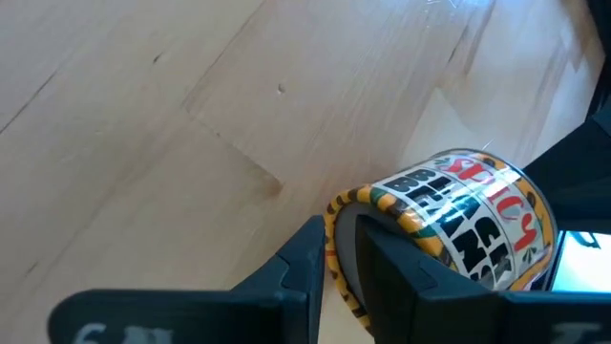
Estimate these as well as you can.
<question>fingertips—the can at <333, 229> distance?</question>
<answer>It's 0.6 cm.</answer>
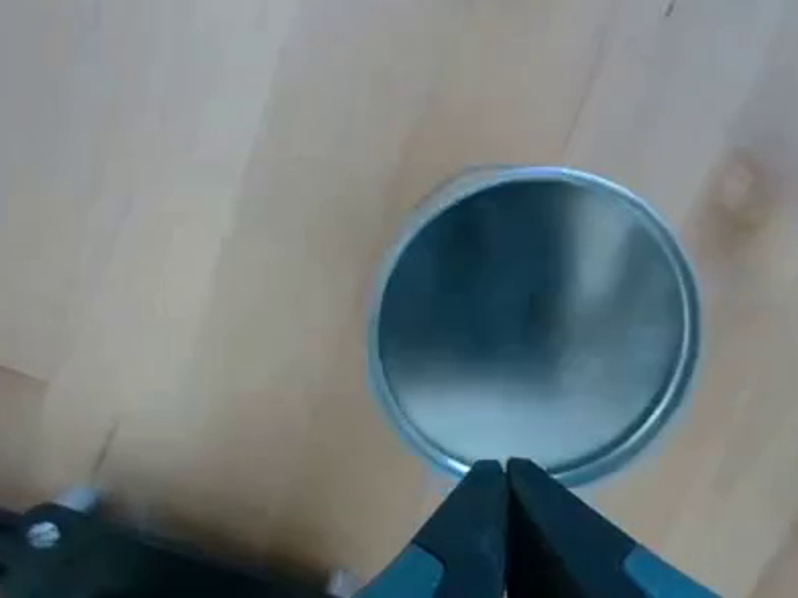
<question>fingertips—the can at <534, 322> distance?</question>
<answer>It's 4.3 cm.</answer>
